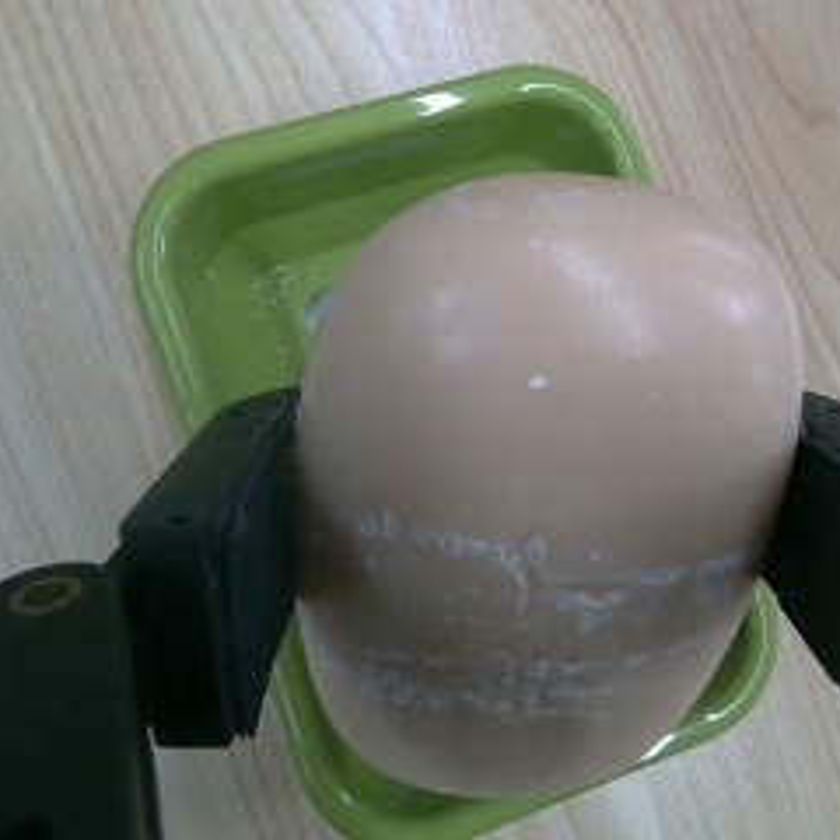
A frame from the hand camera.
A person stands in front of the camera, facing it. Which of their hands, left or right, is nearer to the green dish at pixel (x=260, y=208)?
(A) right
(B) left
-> (A) right
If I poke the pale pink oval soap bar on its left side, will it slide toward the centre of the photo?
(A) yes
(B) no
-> (B) no
